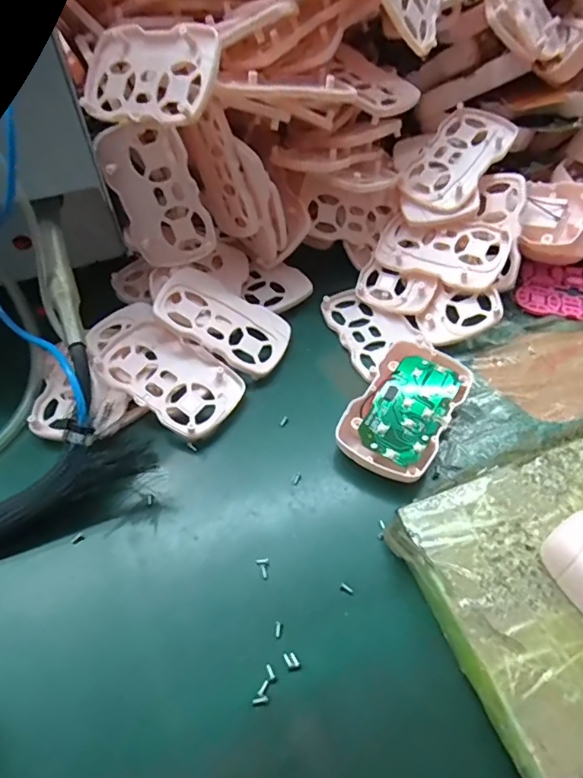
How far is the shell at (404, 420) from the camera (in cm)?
30.4
